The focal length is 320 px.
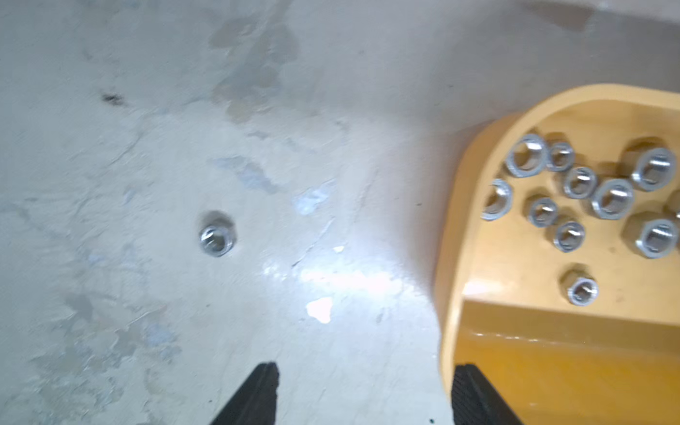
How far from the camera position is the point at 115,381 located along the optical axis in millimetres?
238

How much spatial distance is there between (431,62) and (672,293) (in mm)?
216

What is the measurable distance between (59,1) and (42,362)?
0.210 metres

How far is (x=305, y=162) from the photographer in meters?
0.193

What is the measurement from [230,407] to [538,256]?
0.636 ft

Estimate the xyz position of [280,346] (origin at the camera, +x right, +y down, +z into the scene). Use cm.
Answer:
(-3.8, 8.3, 22.6)

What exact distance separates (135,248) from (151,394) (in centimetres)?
10.0

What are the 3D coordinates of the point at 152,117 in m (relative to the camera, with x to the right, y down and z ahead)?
(-0.104, -0.051, 0.191)

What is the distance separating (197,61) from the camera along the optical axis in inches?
7.15

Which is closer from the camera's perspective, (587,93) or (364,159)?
(587,93)

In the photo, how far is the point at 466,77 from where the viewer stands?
0.175 m

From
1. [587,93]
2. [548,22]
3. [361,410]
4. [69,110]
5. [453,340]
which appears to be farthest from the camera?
[361,410]

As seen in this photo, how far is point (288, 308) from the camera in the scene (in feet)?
0.717

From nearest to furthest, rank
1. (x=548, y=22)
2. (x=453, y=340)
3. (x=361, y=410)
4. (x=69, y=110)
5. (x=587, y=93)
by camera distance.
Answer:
1. (x=587, y=93)
2. (x=453, y=340)
3. (x=548, y=22)
4. (x=69, y=110)
5. (x=361, y=410)

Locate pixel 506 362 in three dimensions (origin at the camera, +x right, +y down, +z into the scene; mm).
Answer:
(108, 91, 206)

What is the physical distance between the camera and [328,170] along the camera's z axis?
0.636ft

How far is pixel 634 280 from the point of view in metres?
0.199

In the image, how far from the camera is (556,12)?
0.537ft

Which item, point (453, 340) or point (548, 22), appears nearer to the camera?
point (453, 340)

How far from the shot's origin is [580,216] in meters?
0.190

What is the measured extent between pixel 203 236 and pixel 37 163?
10.1cm

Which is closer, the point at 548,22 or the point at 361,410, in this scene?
the point at 548,22

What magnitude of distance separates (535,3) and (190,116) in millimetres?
200
